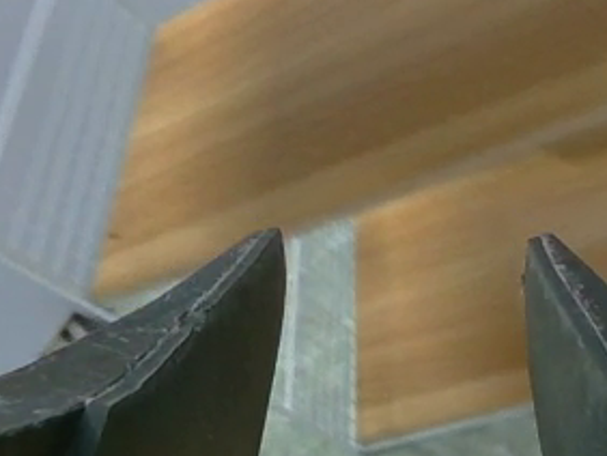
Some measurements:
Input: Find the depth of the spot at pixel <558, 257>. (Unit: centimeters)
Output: 12.5 centimeters
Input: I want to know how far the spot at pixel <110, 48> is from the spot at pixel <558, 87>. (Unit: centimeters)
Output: 28.3 centimeters
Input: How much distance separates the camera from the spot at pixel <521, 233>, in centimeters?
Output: 58.0 centimeters
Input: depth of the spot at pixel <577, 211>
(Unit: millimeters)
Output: 561 millimeters
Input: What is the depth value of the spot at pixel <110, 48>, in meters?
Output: 0.496 meters
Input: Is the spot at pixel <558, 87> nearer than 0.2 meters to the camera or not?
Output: no
